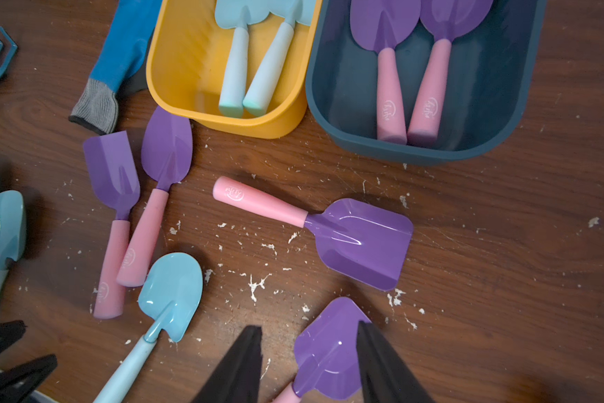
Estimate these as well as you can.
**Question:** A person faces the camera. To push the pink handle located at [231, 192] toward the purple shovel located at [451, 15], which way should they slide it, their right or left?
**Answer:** left

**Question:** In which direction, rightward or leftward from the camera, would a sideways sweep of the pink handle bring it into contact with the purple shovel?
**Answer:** rightward

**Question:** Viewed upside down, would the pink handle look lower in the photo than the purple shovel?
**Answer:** no

